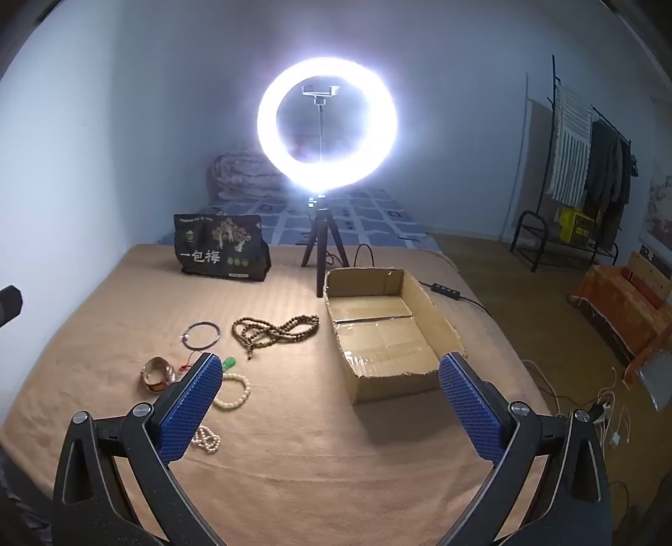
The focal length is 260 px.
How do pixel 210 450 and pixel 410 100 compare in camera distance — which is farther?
pixel 410 100

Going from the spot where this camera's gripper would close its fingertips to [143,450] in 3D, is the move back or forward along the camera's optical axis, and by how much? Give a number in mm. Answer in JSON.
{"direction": "back", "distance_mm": 85}

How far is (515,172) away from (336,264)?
6.320 feet

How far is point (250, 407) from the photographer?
0.976 feet

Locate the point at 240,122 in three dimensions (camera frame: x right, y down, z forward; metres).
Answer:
(-0.571, -0.992, 1.352)

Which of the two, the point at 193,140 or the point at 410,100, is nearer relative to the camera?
the point at 193,140

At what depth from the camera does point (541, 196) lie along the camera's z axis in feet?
4.24

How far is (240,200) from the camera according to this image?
3.894 feet

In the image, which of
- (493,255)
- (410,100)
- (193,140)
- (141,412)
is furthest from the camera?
(493,255)

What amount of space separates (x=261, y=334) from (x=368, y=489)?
29.6 cm

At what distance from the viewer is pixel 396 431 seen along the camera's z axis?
10.89 inches

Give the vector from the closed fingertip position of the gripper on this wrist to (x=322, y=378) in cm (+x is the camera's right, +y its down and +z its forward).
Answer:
(-1.3, 10.4, 22.0)

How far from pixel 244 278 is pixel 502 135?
80.33 inches

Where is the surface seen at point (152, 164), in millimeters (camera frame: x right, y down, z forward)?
(-621, -398, 675)

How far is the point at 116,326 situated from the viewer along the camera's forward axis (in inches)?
14.85

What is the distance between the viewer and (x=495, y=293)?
1191 mm

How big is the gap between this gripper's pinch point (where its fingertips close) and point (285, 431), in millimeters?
214

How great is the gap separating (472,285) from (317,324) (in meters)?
1.12

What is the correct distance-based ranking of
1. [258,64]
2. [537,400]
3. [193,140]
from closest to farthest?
[537,400] → [193,140] → [258,64]

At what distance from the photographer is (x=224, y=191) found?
3.860ft

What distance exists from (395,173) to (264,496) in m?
1.81

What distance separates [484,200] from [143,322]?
2166 mm

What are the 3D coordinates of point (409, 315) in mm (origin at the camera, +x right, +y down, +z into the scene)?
(149, 68, 472)

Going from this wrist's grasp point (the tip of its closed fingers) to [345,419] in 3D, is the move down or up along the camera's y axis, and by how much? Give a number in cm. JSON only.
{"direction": "down", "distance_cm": 14.1}

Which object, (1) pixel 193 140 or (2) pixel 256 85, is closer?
(1) pixel 193 140

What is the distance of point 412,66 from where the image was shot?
3.973 feet

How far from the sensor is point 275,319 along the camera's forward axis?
1.489 feet
